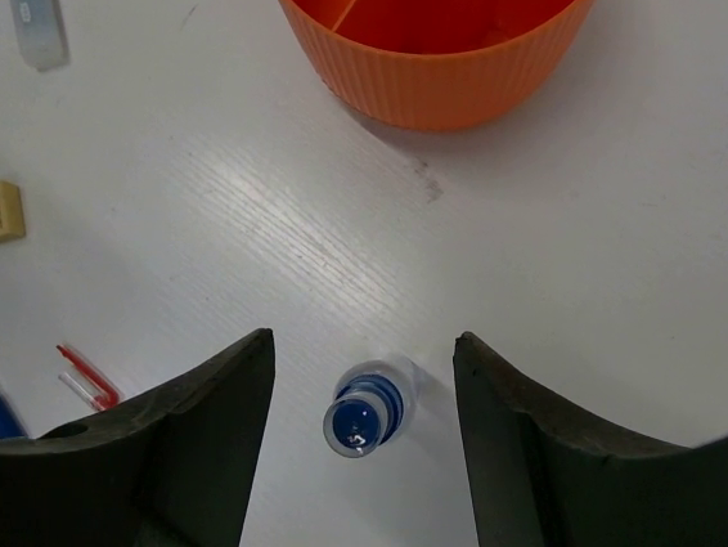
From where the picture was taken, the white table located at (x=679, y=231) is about 25.5 centimeters away.
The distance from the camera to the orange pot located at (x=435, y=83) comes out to 20.9 centimeters.
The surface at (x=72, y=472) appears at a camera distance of 5.6 centimeters.
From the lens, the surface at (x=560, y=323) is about 25.8 centimeters away.
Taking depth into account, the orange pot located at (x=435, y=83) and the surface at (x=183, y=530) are 18.5 centimeters apart.
